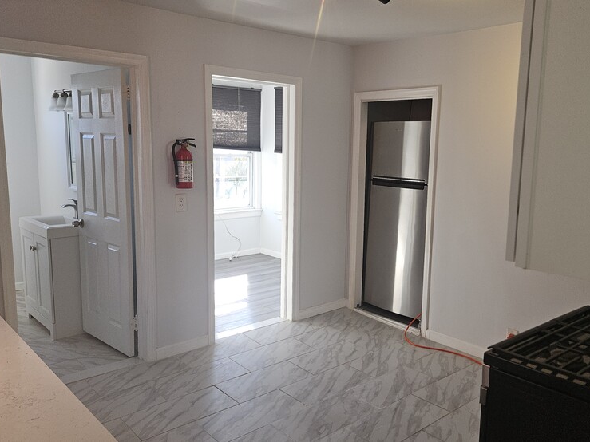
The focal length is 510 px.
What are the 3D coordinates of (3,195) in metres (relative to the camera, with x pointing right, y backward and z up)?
(-1.67, -3.03, 0.14)

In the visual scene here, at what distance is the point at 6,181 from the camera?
3051 millimetres

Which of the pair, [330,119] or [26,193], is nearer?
[330,119]

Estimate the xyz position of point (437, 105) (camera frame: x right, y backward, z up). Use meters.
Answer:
(1.12, -3.97, 0.91)

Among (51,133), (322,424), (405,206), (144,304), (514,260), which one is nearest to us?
(514,260)

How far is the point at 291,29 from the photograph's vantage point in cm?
394

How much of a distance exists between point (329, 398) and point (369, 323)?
4.69 ft

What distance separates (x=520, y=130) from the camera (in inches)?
41.3

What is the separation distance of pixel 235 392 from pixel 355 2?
2540 millimetres

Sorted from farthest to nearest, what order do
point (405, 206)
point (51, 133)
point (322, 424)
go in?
1. point (51, 133)
2. point (405, 206)
3. point (322, 424)

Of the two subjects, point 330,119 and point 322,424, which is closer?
point 322,424

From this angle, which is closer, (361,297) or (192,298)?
(192,298)

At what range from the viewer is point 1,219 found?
9.96ft

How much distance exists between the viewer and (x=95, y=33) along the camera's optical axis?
3238 mm

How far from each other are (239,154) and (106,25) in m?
3.88

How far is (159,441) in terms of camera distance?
2.76 metres

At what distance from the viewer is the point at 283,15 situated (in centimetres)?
348

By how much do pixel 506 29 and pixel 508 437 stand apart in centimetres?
294

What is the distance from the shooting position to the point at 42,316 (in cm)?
433

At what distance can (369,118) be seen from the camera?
4.72m

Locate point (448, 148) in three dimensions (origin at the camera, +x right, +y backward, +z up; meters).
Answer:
(1.20, -3.94, 0.57)

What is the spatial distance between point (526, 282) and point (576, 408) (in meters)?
2.37

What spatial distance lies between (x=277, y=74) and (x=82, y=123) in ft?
5.08
